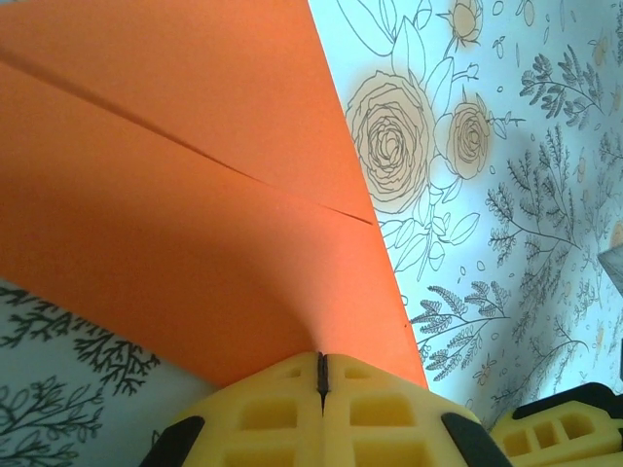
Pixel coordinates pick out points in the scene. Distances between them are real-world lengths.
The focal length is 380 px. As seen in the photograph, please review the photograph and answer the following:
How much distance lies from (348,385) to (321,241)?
3.4 cm

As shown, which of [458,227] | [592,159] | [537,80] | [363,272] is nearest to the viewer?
[363,272]

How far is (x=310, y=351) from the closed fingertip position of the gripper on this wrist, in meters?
0.006

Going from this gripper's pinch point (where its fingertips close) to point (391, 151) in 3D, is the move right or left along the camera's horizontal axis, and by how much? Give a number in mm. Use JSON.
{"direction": "right", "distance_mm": 20}

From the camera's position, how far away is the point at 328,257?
0.095 meters

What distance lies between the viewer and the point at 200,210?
7.3 centimetres

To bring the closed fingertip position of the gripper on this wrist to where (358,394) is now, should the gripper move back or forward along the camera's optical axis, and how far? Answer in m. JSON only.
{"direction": "back", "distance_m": 0.024}

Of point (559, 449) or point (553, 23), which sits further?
point (553, 23)

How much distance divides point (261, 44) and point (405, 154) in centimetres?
5.2

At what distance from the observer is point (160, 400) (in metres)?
0.072

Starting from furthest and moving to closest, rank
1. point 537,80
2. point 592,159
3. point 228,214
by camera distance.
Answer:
point 592,159
point 537,80
point 228,214

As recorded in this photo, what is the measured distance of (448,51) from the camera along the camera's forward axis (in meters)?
0.117

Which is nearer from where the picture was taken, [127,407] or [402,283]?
[127,407]

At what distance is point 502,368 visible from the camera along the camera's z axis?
0.557 ft

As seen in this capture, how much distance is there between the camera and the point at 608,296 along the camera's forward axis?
0.274 metres

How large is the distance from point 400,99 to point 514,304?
0.380ft

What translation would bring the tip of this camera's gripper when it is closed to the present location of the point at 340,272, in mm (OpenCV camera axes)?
(5, -24, 4)

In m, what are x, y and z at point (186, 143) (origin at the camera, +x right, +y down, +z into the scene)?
(-0.024, -0.017, 0.070)

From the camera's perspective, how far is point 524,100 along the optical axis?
154mm

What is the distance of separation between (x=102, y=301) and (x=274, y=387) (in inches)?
1.36

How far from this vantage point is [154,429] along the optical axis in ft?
0.236

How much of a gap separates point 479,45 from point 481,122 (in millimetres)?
26

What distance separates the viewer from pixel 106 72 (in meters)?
0.061

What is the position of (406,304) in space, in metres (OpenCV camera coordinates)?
(0.029, 0.022, 0.118)

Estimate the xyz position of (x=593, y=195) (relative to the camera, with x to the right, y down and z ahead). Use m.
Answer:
(0.167, -0.023, 0.225)

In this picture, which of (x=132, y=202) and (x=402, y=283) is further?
(x=402, y=283)
